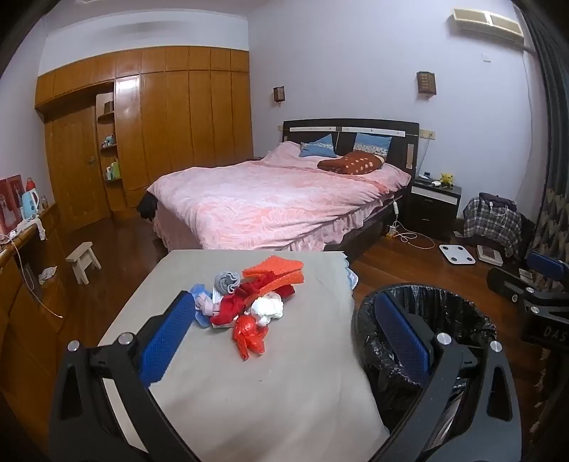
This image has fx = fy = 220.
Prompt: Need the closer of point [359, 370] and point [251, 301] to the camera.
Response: Point [359, 370].

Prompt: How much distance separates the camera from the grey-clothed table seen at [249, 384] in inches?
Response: Roughly 11.6 inches.

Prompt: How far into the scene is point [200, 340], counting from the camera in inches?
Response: Roughly 14.8 inches.

